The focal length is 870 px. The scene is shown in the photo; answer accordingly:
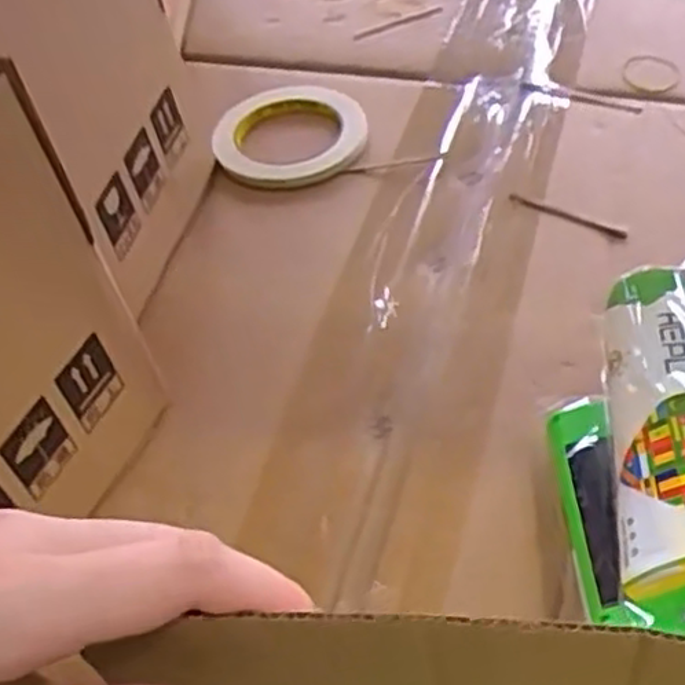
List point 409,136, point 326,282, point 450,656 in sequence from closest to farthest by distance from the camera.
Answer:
point 450,656
point 326,282
point 409,136

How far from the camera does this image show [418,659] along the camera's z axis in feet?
0.702

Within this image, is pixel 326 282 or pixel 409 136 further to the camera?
pixel 409 136

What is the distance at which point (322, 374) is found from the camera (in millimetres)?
523

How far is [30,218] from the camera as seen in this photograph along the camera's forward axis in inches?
15.72

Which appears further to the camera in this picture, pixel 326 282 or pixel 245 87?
pixel 245 87

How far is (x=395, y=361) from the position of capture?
516 millimetres

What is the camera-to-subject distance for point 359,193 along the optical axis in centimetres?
63.7

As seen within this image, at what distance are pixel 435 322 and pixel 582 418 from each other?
0.431 ft

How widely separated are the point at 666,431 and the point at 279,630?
0.216m

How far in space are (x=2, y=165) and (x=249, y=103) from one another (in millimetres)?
357

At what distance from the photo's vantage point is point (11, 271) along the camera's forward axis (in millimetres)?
401

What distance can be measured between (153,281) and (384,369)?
6.27 inches

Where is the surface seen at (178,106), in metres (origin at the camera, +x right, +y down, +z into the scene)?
(-0.100, -0.148, 0.615)

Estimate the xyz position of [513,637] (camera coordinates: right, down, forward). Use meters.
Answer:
(0.040, 0.069, 0.194)

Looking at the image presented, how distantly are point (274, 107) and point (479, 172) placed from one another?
0.176m

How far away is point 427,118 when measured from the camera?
0.677 metres

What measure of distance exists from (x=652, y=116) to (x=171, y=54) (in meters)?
0.346

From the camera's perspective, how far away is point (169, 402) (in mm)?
515

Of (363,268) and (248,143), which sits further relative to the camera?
(248,143)

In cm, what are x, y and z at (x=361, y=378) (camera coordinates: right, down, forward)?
(1.3, 2.2, 51.4)

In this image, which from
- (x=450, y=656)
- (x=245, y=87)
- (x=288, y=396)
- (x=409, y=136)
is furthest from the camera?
(x=245, y=87)

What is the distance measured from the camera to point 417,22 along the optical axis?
77.9 cm
